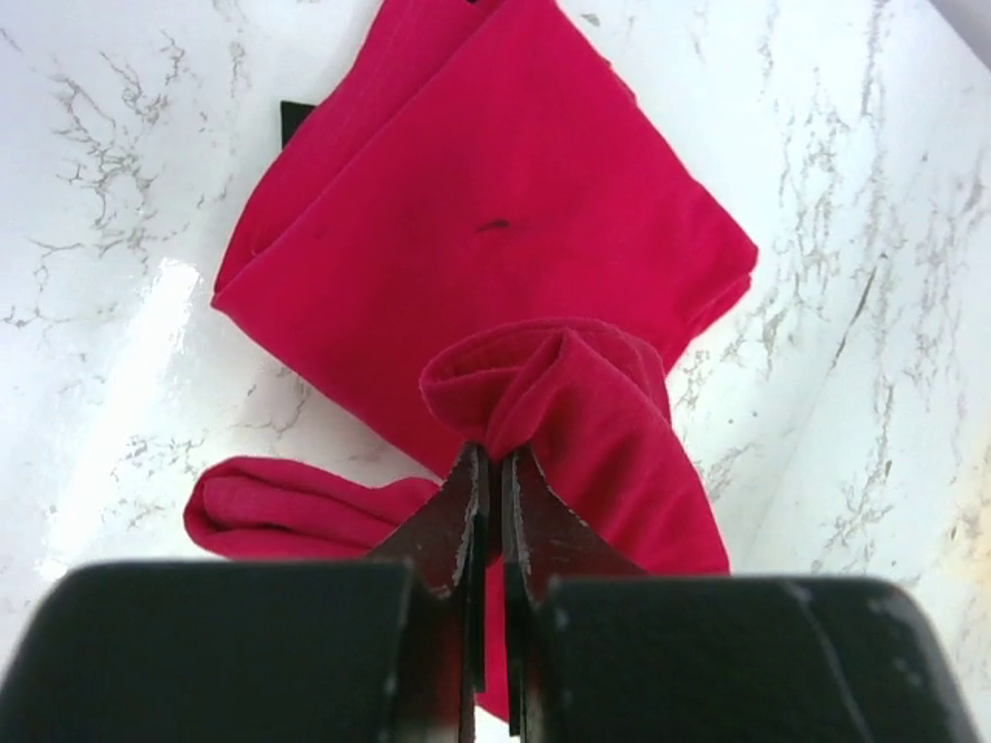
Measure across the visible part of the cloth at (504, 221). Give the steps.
Physical size: about 22.7 cm
Endpoints: (354, 414), (617, 77)
Size in the image = sqrt((617 - 354)^2 + (414 - 77)^2) = 427 px
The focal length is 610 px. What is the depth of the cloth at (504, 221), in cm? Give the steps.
Depth = focal length * physical size / size in the image = 610 * 22.7 / 427 = 32.4 cm
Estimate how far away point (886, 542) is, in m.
0.532
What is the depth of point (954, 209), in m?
0.491
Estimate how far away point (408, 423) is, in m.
0.326
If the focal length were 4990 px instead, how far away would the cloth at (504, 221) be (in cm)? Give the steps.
Depth = focal length * physical size / size in the image = 4990 * 22.7 / 427 = 265.3 cm
